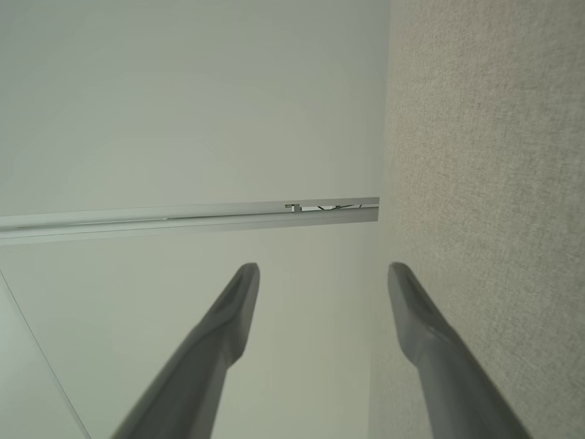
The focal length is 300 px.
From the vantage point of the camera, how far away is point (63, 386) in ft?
3.082

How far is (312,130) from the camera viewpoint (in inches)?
26.62

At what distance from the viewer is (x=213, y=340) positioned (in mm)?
72

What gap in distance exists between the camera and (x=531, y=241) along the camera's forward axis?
13.6cm

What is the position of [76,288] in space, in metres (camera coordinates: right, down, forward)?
(-0.569, 0.184, 0.821)

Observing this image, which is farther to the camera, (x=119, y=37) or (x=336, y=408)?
(x=336, y=408)

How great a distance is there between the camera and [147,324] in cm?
85.4

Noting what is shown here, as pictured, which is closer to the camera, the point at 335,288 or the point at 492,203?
the point at 492,203

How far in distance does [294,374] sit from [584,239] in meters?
0.933

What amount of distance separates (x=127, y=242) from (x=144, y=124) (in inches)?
11.51

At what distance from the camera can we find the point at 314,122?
67.1 centimetres

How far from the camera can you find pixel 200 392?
2.38 inches

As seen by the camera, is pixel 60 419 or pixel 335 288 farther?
pixel 60 419

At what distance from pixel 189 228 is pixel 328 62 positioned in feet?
1.611

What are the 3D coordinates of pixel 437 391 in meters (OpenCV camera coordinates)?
(0.033, 0.039, 0.063)

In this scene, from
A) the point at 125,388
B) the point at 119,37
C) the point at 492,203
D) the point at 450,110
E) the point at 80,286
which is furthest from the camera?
the point at 125,388

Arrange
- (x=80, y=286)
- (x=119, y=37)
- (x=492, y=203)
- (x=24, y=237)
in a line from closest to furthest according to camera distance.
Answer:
(x=492, y=203) → (x=119, y=37) → (x=24, y=237) → (x=80, y=286)

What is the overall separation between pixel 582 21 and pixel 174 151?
0.705m

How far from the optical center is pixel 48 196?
0.744m

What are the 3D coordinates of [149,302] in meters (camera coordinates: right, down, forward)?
(-0.385, 0.226, 0.831)

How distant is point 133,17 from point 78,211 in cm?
44.4

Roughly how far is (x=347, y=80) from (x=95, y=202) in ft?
2.096

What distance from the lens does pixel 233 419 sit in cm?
97.3
